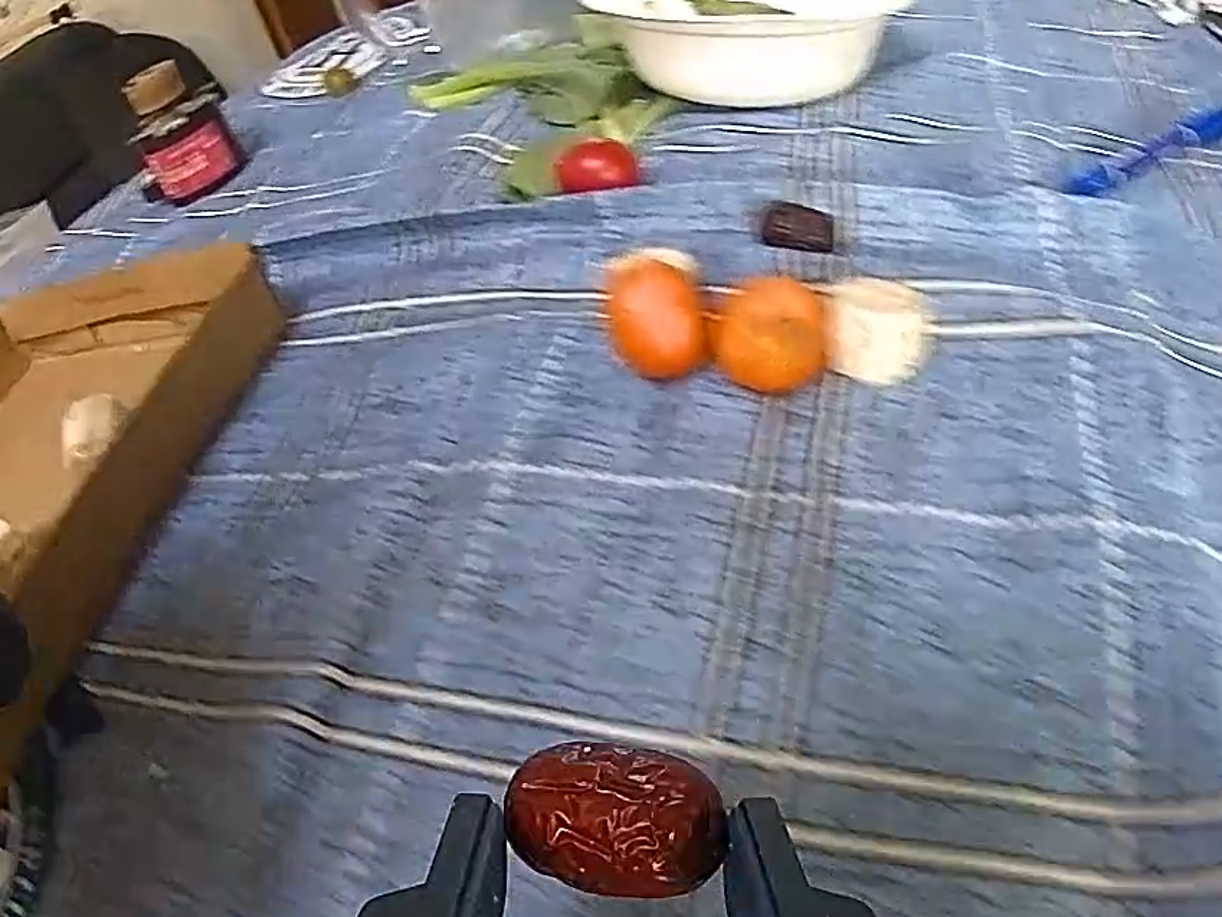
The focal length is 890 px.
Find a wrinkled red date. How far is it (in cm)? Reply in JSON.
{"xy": [616, 818], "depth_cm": 11.2}
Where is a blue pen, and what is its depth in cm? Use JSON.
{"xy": [1153, 148], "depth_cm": 27.4}
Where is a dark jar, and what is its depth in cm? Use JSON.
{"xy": [184, 146], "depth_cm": 44.0}
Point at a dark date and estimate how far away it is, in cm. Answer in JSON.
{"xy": [796, 225], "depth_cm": 26.8}
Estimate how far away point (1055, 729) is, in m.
0.16
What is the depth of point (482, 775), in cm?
18.8
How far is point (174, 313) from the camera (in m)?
0.34
